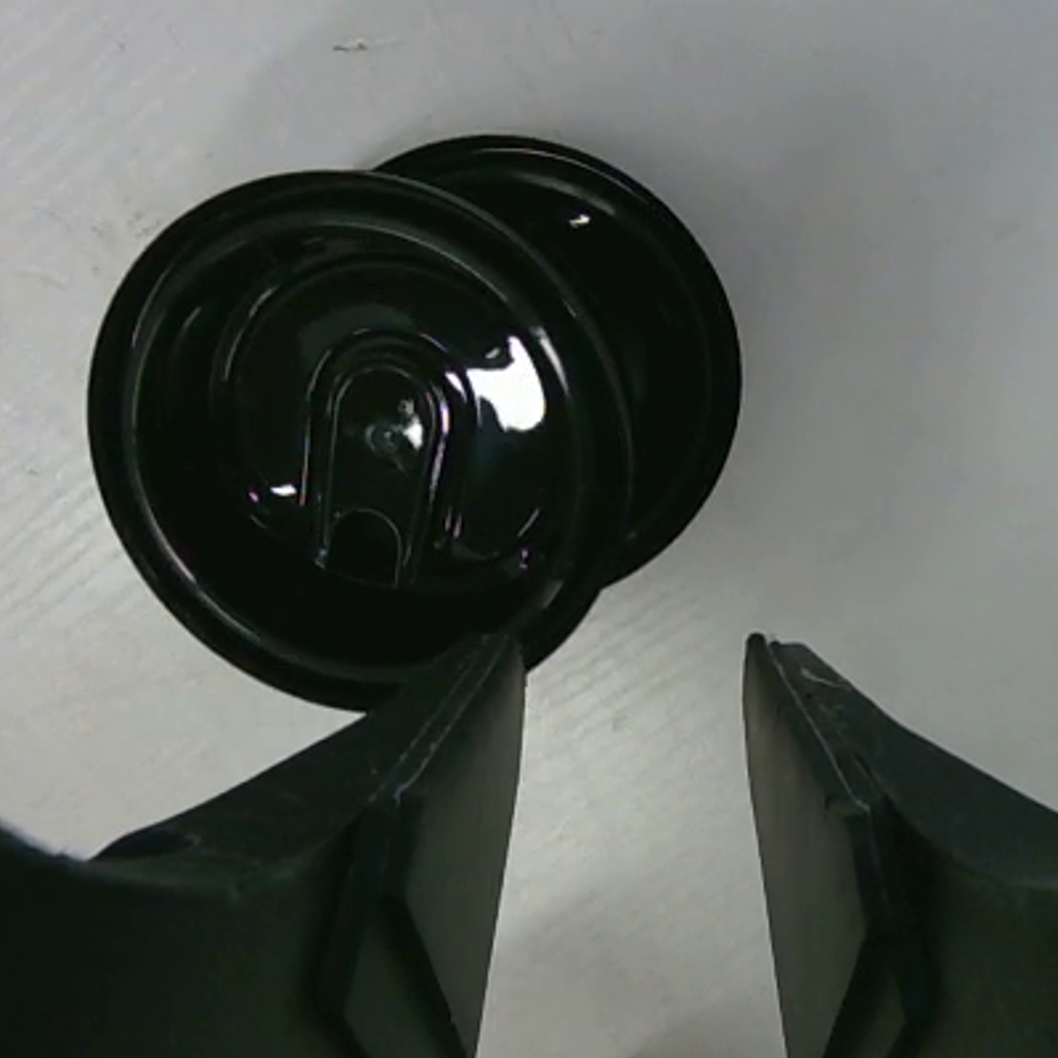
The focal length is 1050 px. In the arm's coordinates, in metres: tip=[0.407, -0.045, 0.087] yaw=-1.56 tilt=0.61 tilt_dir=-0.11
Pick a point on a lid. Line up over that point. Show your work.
Lid: at (361, 430)
Where the gripper would land: (600, 530)
Gap right in the picture ~ -0.043 m
Gap up in the picture ~ 0.015 m
Picture right, in the arm's axes = (cos(yaw), sin(yaw)) = (cos(-1.56), sin(-1.56)) = (0.011, -1.000)
Picture up, in the arm's axes = (-sin(yaw), cos(yaw)) = (1.000, 0.011)
Move = gap right * picture right + gap up * picture up = -0.043 * (0.011, -1.000) + 0.015 * (1.000, 0.011) = (0.015, 0.043) m
New position = tip + move = (0.407, -0.045) + (0.015, 0.043) = (0.422, -0.002) m
Distance to move = sqrt(0.015**2 + 0.043**2) = 0.046 m
Lined up before the move (within 0.02 m)? 0.046 >= 0.02, so no
